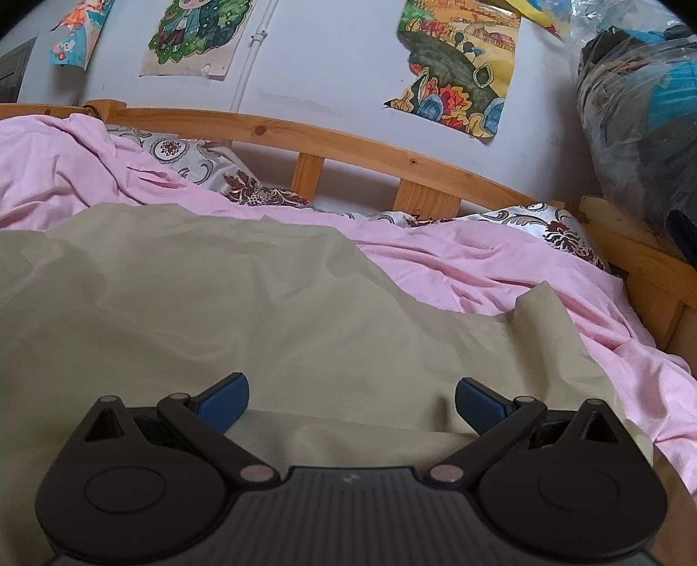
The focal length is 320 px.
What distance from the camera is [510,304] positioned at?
1.019 ft

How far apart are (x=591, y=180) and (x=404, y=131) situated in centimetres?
46.0

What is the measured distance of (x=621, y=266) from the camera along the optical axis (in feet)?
1.27

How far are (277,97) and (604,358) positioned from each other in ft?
2.24

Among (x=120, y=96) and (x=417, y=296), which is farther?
(x=120, y=96)

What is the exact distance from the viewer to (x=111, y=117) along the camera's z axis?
0.47 m

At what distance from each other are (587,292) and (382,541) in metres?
0.39

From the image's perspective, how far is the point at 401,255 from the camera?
35.1 centimetres

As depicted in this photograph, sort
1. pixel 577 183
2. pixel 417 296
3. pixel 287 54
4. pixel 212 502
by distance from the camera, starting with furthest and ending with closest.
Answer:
pixel 577 183
pixel 287 54
pixel 417 296
pixel 212 502

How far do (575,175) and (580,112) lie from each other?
0.557ft

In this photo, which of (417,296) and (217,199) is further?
(217,199)

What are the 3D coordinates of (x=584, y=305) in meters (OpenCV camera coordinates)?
(0.255, 0.003, 0.292)

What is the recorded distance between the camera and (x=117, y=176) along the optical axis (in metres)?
0.33

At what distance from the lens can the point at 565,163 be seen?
0.56 m

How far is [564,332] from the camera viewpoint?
0.23m

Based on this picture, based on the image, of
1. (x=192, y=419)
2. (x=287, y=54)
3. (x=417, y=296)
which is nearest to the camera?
(x=192, y=419)

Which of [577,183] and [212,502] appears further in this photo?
[577,183]

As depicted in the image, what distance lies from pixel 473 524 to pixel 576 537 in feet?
0.06

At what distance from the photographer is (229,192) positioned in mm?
482

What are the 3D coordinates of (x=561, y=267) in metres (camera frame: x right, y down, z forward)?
(0.253, -0.043, 0.335)

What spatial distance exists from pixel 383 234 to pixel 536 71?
55.1 centimetres

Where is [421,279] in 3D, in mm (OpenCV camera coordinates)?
(71, -24, 332)

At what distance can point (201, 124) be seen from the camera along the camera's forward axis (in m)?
0.50
